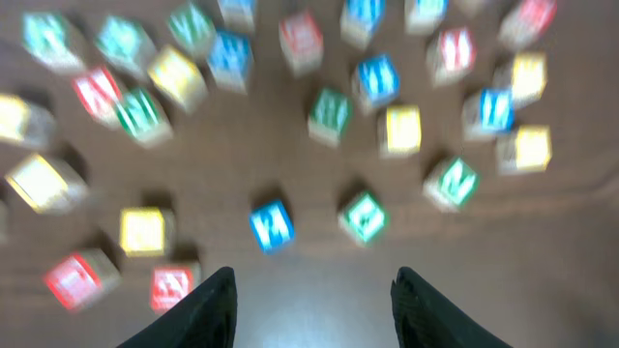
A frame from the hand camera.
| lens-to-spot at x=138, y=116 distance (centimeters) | 25 |
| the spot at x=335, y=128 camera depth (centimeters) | 26 |
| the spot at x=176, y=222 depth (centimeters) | 27 |
